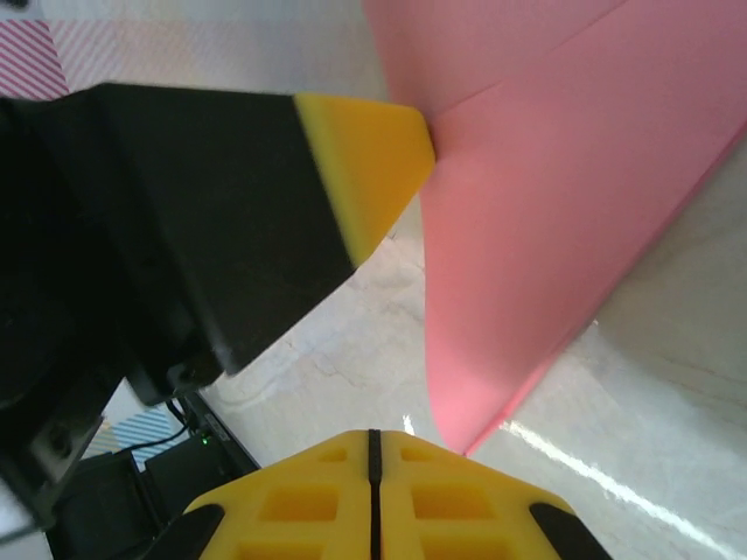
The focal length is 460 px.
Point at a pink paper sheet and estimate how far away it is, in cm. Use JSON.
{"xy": [569, 163], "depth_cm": 8.9}
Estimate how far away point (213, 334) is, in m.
0.09
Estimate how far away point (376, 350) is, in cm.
16.7
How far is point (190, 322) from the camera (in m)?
0.10
